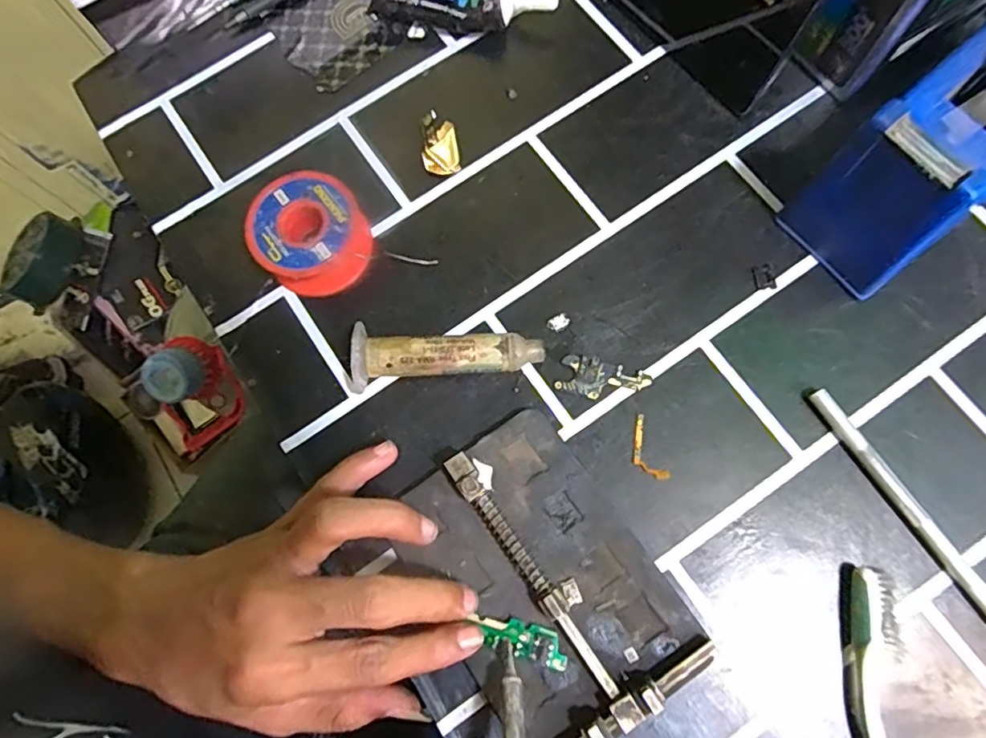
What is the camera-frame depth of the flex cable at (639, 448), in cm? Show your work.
Edges: (636, 414), (667, 480)
Actual size across the line of sight ≈ 3.3 cm
Apparent size = √((667 - 636)² + (480 - 414)²) = 73 px
Focal length ≈ 600 px
Distance from the camera = focal length × actual size / apparent size = 600 × 3.3 / 73 = 27.1 cm
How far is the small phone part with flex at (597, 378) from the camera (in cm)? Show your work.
Edges: (561, 359), (649, 385)
Actual size across the line of sight ≈ 4.3 cm
Apparent size = √((649 - 561)² + (385 - 359)²) = 92 px
Distance from the camera = focal length × actual size / apparent size = 600 × 4.3 / 92 = 28.0 cm
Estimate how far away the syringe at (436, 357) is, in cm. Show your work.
Edges: (350, 357), (545, 357)
Actual size across the line of sight ≈ 9.1 cm
Apparent size = 545 - 350 = 195 px
Distance from the camera = focal length × actual size / apparent size = 600 × 9.1 / 195 = 28.0 cm
